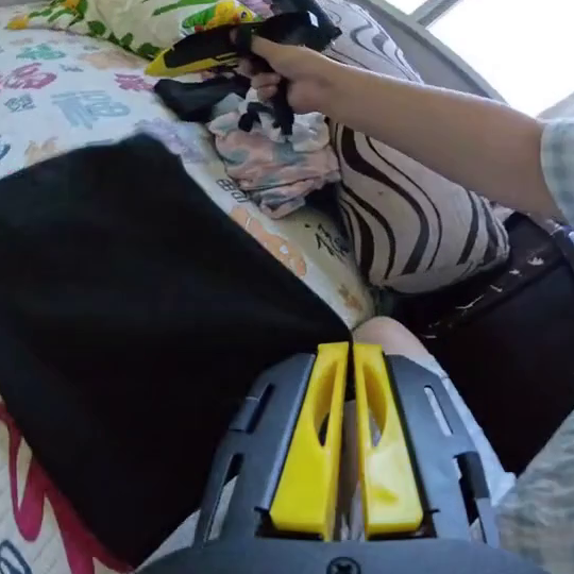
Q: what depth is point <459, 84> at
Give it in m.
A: ~0.838 m
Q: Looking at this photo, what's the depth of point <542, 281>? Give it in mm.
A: ~405 mm
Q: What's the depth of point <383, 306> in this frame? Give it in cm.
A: ~58.4 cm
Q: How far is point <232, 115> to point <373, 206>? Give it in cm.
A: ~37.5 cm
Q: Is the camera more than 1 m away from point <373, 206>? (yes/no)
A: no
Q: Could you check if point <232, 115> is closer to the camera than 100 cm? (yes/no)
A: yes
